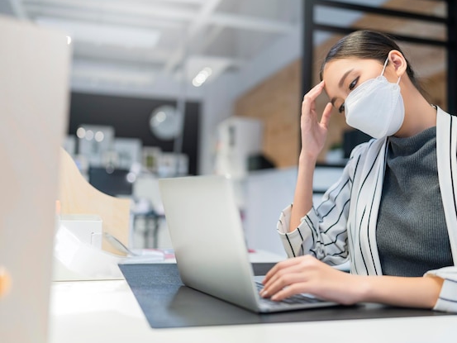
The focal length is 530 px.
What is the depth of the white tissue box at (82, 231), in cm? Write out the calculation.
Edge pixels: (58, 223), (102, 223)
Real size: about 9.4 cm
Apparent size = 102 - 58 = 44 px
Depth = focal length * real size / apparent size = 530 * 9.4 / 44 = 113.2 cm
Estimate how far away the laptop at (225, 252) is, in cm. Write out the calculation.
Edge pixels: (158, 181), (336, 304)
Real size: about 31.1 cm
Apparent size = sqrt((336 - 158)^2 + (304 - 181)^2) = 216 px
Depth = focal length * real size / apparent size = 530 * 31.1 / 216 = 76.3 cm
